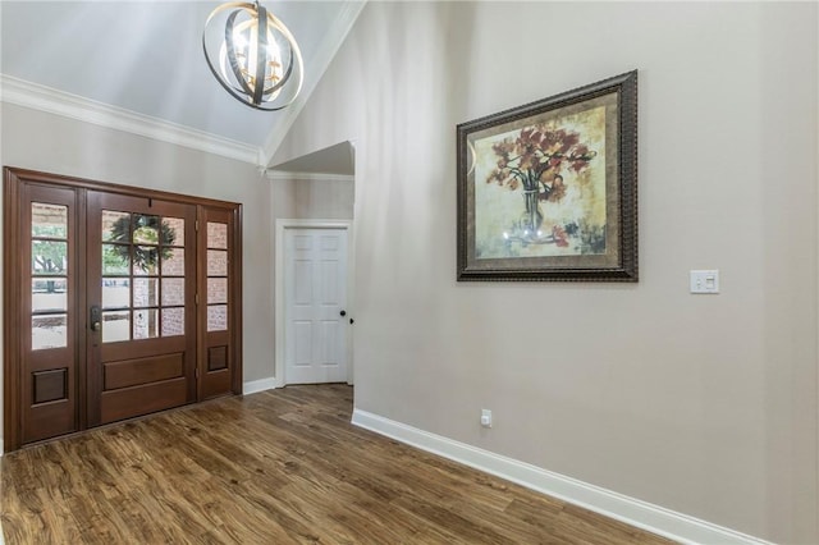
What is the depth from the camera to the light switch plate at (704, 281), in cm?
195.9
